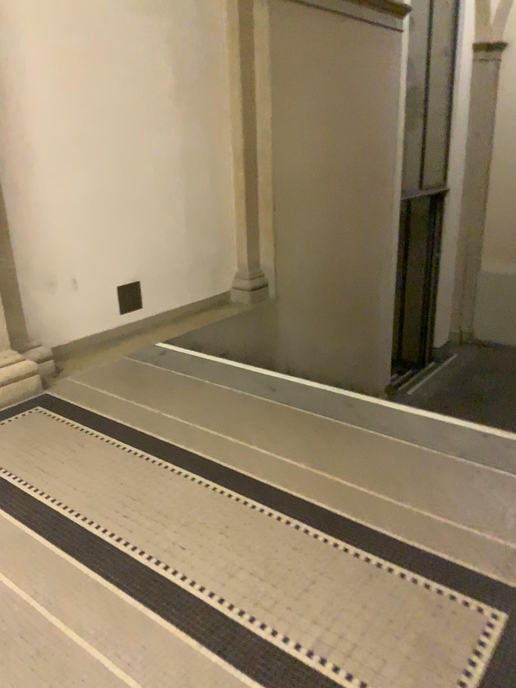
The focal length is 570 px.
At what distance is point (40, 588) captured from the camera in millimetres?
1773

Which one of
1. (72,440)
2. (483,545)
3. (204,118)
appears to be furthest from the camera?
(204,118)

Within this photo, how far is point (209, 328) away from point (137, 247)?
0.85 meters

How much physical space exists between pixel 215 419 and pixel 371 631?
143 centimetres

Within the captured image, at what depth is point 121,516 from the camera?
83.3 inches

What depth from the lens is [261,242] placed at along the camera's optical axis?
4.86 meters

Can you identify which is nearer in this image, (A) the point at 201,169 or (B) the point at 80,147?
(B) the point at 80,147

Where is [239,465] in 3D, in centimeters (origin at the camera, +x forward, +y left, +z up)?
(242, 8, -55)

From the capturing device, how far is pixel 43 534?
2025 mm

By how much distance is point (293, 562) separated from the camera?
6.09 feet

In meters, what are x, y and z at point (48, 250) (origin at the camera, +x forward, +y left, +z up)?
(3.50, 1.29, 0.53)

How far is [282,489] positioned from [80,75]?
2786 mm

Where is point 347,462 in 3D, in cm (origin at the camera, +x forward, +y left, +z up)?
(242, -38, -54)

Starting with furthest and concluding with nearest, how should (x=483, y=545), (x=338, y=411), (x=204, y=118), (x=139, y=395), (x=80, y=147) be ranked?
(x=204, y=118)
(x=80, y=147)
(x=139, y=395)
(x=338, y=411)
(x=483, y=545)

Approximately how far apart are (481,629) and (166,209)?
11.3 feet

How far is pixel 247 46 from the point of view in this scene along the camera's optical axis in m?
4.43

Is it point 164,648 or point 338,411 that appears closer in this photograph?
point 164,648

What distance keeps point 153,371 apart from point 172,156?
170cm

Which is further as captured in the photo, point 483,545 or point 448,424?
point 448,424

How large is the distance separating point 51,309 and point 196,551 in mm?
2204

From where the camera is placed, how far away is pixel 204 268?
469 centimetres

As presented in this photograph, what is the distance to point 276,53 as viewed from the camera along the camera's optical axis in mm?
4500

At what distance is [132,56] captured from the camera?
12.3 feet
